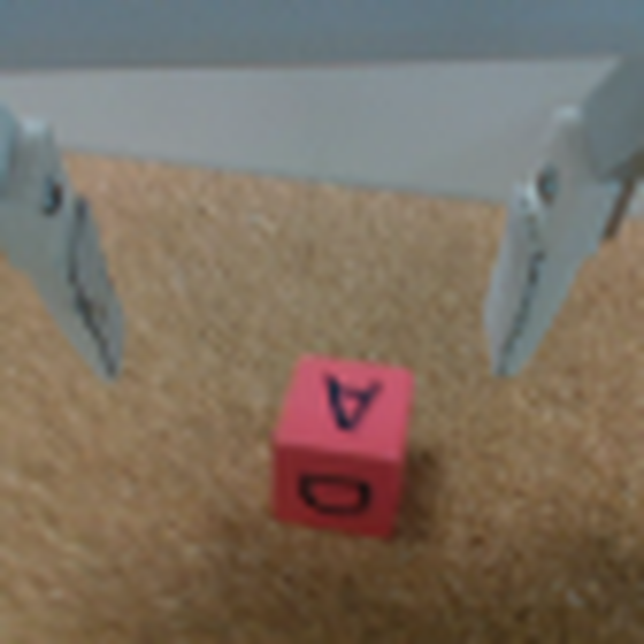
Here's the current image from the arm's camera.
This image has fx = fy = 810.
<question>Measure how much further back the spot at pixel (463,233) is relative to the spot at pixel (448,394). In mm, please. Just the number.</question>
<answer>73</answer>
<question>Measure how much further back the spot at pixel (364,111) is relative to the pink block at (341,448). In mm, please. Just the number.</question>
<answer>170</answer>
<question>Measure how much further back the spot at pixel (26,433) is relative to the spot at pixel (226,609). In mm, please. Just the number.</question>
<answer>42</answer>
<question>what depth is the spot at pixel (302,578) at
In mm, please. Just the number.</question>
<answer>216</answer>
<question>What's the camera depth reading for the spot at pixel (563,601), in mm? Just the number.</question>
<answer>215</answer>
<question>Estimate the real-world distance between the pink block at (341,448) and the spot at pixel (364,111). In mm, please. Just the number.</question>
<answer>215</answer>
